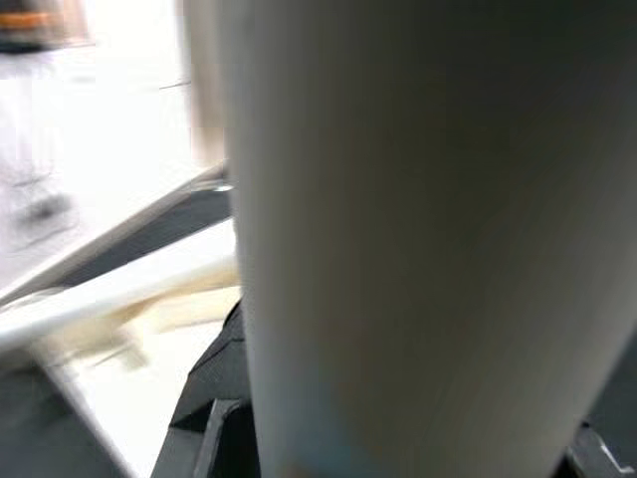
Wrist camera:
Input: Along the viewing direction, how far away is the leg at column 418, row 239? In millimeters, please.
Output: 43 millimeters.
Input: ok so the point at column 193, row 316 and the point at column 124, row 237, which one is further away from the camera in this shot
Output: The point at column 124, row 237.
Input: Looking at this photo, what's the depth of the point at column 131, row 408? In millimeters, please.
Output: 249 millimeters.
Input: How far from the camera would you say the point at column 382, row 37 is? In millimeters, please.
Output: 37 millimeters.
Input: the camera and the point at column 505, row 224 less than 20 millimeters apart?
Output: No.
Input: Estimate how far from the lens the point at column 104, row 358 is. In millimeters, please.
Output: 276 millimeters.
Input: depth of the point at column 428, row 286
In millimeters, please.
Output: 45 millimeters.
